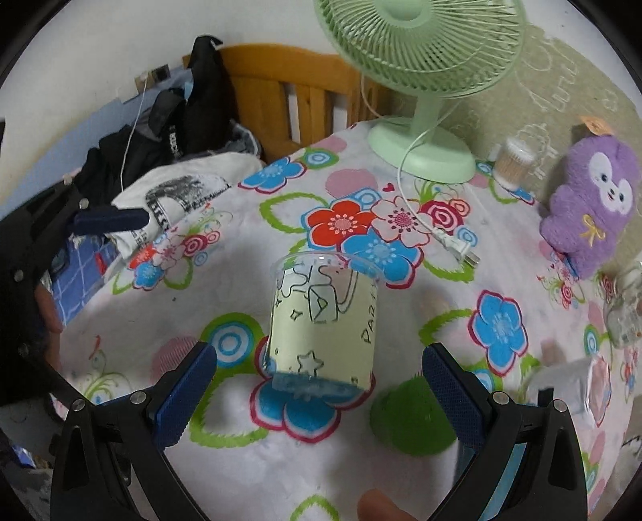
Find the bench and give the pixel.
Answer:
(249, 453)

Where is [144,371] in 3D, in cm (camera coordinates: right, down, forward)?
(-15.0, 8.4, 16.1)

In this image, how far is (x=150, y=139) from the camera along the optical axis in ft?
1.921

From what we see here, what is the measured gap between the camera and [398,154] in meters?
0.289

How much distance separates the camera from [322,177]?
279 millimetres

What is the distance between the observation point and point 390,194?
26.4 centimetres

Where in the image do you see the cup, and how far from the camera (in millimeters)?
(323, 320), 120 millimeters

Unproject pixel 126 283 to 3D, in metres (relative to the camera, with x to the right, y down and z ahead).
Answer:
(-0.204, 0.010, 0.204)

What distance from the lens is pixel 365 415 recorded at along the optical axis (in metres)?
0.150

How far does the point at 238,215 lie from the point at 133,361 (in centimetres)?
18.2

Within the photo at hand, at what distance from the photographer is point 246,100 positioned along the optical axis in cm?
61.5

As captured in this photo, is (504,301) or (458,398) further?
(504,301)

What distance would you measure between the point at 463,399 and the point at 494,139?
1.377 ft

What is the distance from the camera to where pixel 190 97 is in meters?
0.502

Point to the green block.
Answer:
(413, 419)

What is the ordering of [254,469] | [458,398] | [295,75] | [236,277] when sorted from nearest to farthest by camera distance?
[458,398] → [254,469] → [236,277] → [295,75]

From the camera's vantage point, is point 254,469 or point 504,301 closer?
point 254,469

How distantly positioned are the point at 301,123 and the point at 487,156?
449 mm

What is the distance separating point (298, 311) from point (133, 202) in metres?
0.440

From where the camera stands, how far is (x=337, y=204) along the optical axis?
0.835 ft
